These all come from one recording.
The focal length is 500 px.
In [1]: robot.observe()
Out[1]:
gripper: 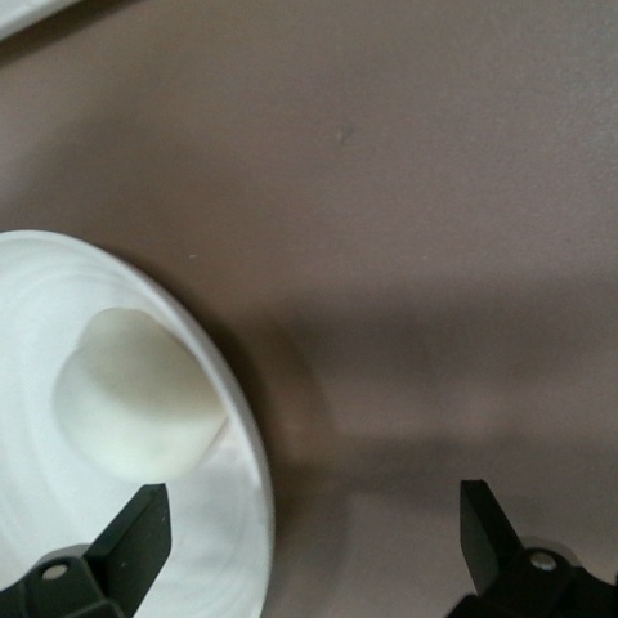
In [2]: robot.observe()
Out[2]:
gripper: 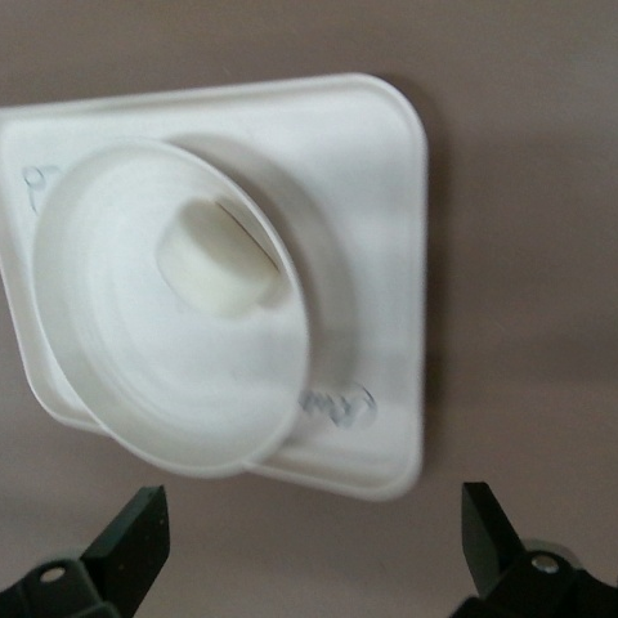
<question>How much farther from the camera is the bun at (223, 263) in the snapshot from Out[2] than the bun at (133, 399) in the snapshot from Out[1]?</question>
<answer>0.095 meters</answer>
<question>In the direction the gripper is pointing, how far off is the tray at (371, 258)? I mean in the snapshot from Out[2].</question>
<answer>0.099 meters</answer>
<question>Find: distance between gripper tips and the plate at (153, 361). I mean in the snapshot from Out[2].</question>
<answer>0.213 meters</answer>
